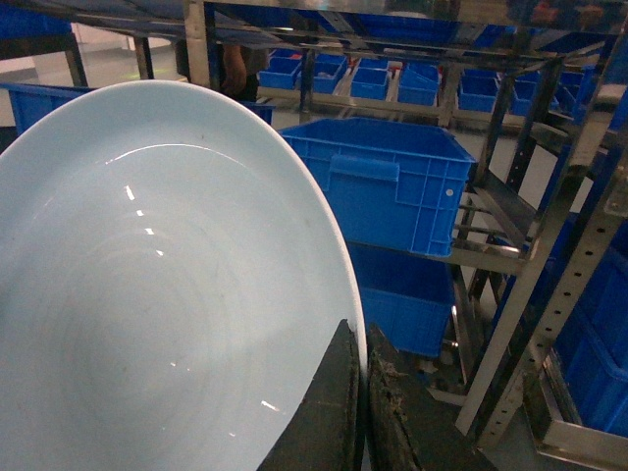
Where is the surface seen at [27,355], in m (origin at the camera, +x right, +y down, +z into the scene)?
(-0.103, 0.040, 0.140)

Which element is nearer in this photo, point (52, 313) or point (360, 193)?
point (52, 313)

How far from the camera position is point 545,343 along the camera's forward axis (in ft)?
2.865

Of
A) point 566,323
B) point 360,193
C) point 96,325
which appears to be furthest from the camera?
point 566,323

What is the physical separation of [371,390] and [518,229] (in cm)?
96.0

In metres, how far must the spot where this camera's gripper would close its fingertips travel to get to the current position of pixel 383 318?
0.997

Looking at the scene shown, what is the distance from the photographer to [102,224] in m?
0.144

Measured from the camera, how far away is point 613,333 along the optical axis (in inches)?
31.14

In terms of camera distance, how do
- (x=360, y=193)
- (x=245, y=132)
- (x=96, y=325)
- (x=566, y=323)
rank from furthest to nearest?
(x=566, y=323) > (x=360, y=193) > (x=96, y=325) > (x=245, y=132)

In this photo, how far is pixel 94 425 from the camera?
5.10 inches

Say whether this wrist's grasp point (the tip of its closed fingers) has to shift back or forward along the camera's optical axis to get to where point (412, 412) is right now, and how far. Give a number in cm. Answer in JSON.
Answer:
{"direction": "back", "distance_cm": 3.2}

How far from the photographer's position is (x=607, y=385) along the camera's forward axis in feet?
2.539

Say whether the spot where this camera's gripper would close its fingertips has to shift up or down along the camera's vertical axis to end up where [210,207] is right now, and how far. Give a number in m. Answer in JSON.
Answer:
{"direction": "up", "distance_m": 0.035}

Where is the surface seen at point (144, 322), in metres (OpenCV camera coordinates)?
(-0.059, 0.026, 0.133)

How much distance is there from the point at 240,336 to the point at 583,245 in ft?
2.648

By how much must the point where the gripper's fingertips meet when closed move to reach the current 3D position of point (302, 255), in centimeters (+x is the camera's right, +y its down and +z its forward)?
(-1.3, -2.0, 1.1)

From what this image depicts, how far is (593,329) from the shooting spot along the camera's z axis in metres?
0.850

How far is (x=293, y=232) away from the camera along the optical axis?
113 millimetres

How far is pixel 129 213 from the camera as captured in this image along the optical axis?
141mm

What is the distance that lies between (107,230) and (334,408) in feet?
0.373

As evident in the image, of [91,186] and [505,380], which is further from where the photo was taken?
[505,380]

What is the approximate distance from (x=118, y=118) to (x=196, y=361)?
0.285 feet

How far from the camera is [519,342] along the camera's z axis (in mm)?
916

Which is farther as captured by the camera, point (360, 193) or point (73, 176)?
point (360, 193)

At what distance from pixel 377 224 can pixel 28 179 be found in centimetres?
56.0

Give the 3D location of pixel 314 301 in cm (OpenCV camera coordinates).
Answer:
(-0.1, 1.6, 11.0)

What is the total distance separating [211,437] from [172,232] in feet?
0.219
